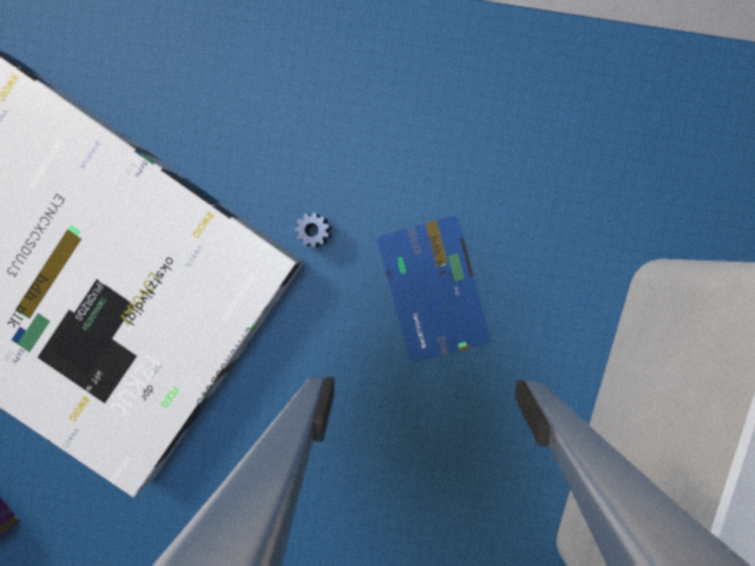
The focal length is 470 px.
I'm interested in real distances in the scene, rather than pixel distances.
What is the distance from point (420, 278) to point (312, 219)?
0.08 metres
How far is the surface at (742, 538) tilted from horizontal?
0 deg
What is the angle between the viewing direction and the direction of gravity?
4 deg
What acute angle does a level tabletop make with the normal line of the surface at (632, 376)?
0 deg
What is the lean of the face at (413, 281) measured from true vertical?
90 deg
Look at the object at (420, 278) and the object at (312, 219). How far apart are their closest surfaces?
0.03 metres
